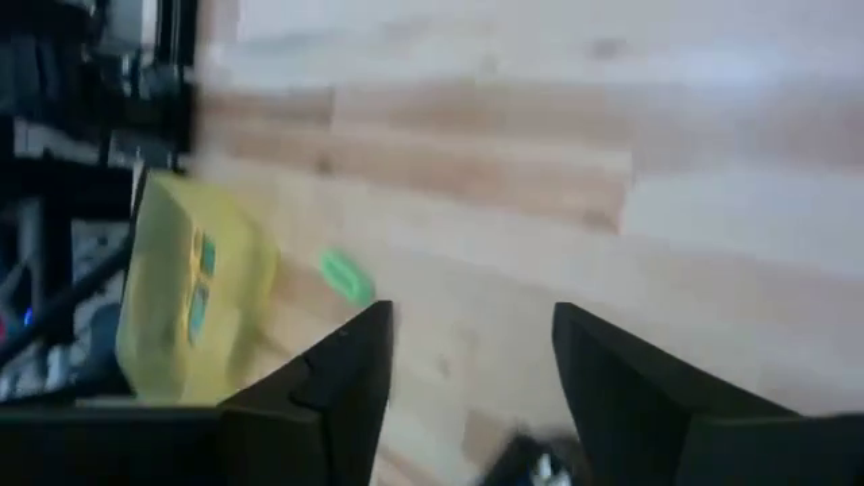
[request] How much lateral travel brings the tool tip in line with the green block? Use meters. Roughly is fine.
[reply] left 0.08 m
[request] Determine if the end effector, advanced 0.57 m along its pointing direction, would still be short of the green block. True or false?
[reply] false
